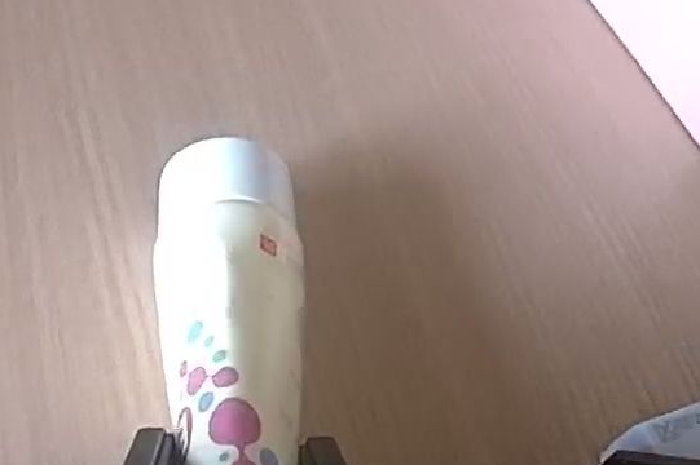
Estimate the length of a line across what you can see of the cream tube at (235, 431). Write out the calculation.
True size ~ 1.8 cm
Edge pixels: (176, 431), (298, 431)
Apparent size = 298 - 176 = 122 px
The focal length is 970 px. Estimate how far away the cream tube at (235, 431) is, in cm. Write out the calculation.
Depth = focal length * true size / apparent size = 970 * 1.8 / 122 = 14.3 cm
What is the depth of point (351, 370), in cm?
19.8
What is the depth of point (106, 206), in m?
0.212
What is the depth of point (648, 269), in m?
0.243
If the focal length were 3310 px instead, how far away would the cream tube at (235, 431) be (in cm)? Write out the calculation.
Depth = focal length * true size / apparent size = 3310 * 1.8 / 122 = 48.8 cm
